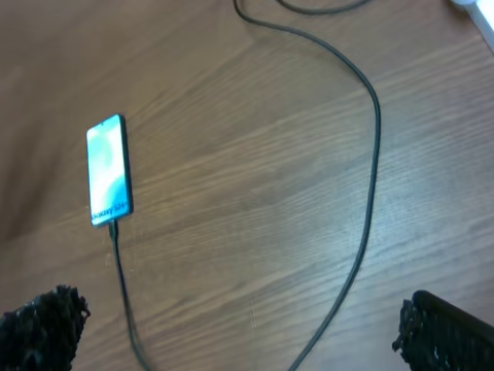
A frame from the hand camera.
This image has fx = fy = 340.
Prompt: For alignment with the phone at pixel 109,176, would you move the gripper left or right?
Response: Left, no doubt.

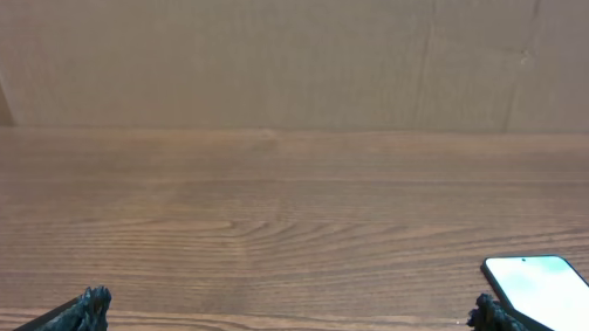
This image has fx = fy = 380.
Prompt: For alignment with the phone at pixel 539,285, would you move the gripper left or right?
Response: Right, no doubt.

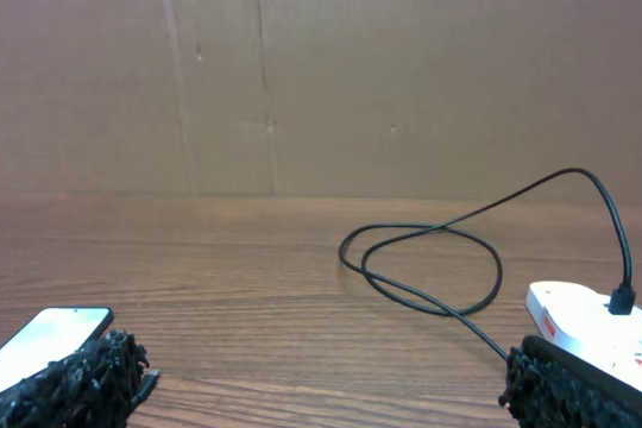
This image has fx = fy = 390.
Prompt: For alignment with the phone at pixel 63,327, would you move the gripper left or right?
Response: Left, no doubt.

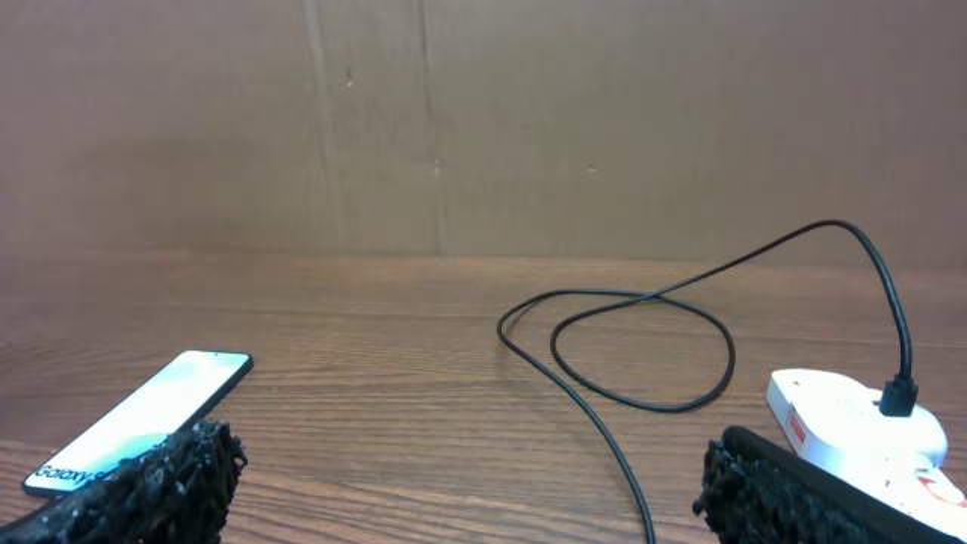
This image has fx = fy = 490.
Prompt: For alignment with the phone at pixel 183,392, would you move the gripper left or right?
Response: Left, no doubt.

